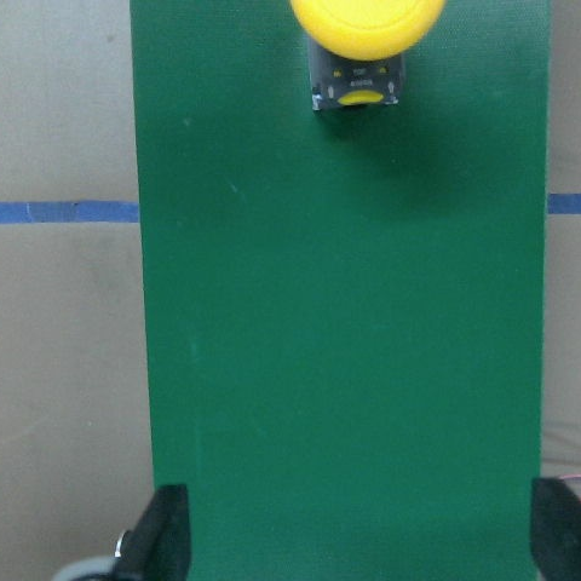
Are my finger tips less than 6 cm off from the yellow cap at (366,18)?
No
